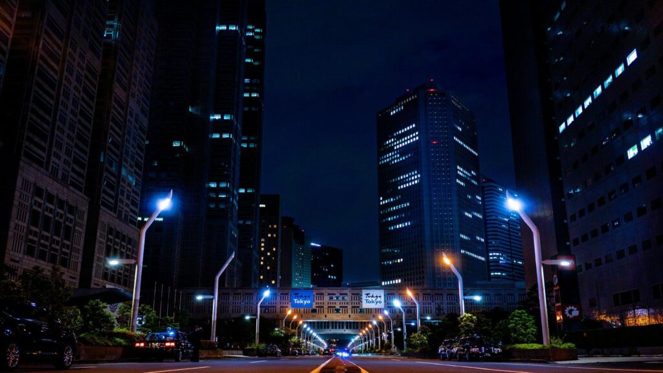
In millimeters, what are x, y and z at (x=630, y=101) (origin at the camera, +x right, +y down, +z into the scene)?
(42402, -11990, 77062)

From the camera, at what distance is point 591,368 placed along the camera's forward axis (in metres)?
16.2

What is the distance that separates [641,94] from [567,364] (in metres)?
64.1

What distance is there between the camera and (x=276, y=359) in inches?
1617

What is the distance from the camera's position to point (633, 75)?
75938mm

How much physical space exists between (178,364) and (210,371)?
831cm

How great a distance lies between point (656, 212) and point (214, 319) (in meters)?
57.4

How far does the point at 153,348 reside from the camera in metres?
26.0

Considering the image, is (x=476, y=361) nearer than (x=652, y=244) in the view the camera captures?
Yes

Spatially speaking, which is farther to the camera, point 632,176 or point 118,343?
point 632,176

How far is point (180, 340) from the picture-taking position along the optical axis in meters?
27.1

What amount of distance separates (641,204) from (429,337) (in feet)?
120

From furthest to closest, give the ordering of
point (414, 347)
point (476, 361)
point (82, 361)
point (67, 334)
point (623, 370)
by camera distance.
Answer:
point (414, 347), point (476, 361), point (82, 361), point (67, 334), point (623, 370)

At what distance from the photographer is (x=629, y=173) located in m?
77.4

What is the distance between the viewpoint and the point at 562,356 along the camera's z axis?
97.0ft

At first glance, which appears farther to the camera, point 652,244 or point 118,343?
point 652,244

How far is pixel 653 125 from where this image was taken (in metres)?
70.5

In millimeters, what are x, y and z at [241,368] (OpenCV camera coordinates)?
(-2996, 6025, 18016)

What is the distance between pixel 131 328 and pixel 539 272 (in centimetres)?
2314

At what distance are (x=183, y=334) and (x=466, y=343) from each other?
53.9ft

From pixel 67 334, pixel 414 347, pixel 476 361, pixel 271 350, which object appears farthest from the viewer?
pixel 414 347

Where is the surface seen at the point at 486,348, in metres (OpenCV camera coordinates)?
(8.91, 9.29, 31.22)

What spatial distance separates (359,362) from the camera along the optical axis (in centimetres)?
3172
